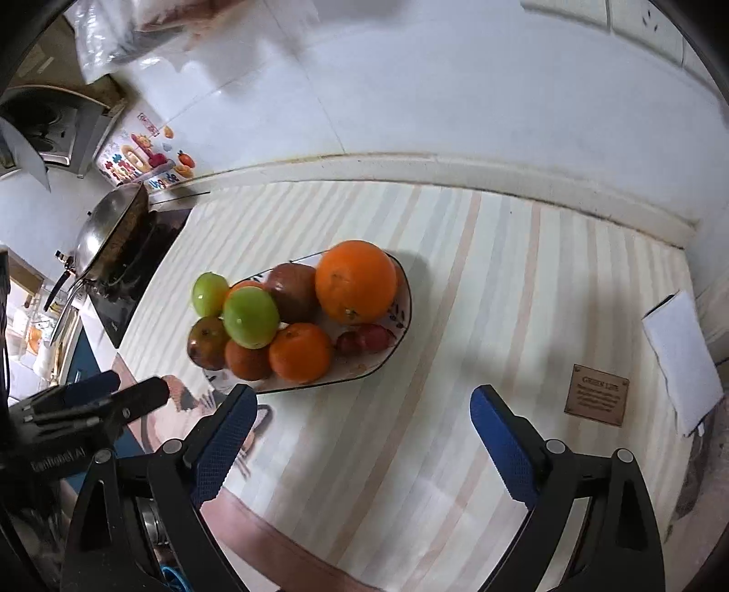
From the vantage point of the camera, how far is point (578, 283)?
243mm

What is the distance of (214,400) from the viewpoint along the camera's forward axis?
0.327 m

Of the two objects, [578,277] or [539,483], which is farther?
[578,277]

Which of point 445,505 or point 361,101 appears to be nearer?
point 445,505

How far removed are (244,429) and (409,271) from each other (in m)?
0.257

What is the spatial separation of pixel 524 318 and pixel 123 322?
80.0 centimetres

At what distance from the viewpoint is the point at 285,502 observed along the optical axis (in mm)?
241

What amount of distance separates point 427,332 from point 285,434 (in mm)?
186

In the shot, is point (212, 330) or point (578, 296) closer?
point (578, 296)

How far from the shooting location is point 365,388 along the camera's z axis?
274 millimetres

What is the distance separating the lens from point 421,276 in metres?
0.309

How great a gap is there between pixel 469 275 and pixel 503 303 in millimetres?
50

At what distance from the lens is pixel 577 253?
25.6 cm

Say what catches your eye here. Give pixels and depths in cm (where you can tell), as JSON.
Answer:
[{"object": "brown tag", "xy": [597, 394], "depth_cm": 19.2}, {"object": "white sheet", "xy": [684, 355]}, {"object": "plate", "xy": [401, 328], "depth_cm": 26.3}, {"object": "small red fruits", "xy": [365, 339], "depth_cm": 25.8}]

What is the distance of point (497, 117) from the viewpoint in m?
0.238

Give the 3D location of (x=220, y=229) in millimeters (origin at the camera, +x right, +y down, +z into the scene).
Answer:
(-285, -161, 500)

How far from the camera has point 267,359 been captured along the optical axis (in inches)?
11.08

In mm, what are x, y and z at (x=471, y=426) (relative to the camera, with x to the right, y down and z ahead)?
(98, 106, 226)
